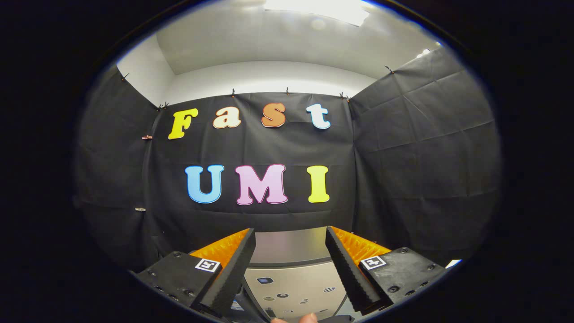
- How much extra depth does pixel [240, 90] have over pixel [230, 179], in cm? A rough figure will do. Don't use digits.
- nineteen centimetres
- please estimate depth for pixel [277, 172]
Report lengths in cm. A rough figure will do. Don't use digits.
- one hundred four centimetres
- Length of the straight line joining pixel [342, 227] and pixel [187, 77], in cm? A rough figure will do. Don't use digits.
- two hundred ninety-five centimetres
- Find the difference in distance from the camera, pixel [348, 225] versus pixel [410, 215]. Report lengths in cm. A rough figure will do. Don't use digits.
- forty-four centimetres
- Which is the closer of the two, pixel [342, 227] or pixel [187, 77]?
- pixel [342, 227]
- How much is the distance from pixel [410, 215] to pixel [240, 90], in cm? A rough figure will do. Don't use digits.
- one hundred seventy-six centimetres
